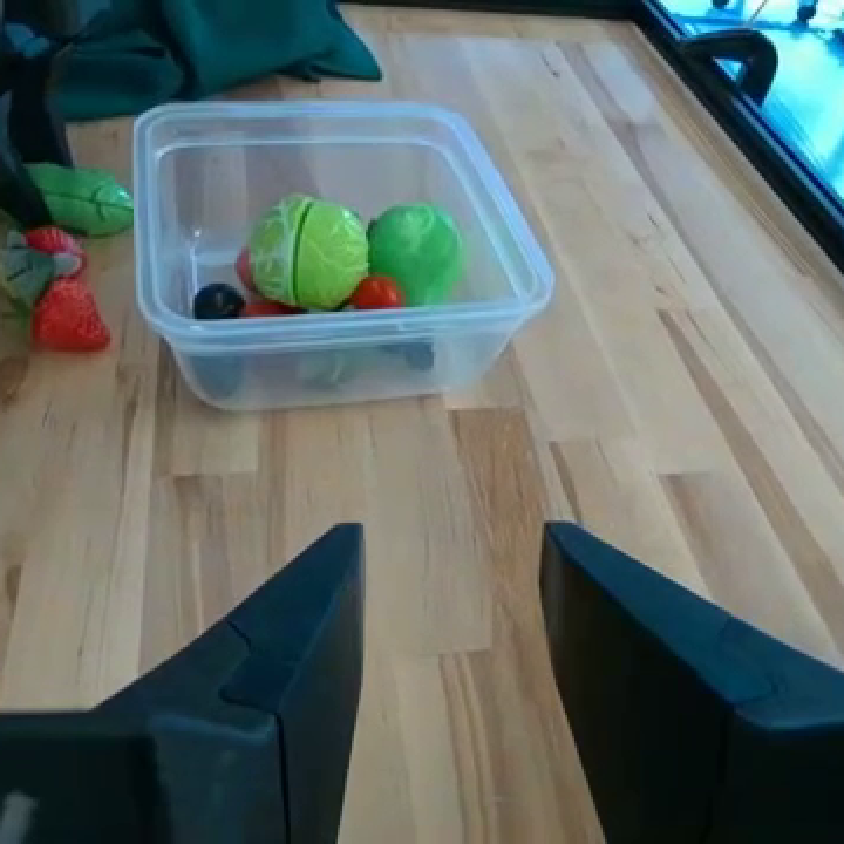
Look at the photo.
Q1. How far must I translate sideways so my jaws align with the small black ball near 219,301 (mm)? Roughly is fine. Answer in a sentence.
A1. The lateral offset of the small black ball near 219,301 from the gripper fingertips is 91 millimetres left.

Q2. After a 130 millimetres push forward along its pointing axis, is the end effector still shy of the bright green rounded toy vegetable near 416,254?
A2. Yep

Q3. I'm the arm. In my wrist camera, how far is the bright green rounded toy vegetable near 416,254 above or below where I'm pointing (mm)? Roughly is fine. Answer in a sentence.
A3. The up/down offset of the bright green rounded toy vegetable near 416,254 from the tool axis, in the tool frame, is 5 millimetres up.

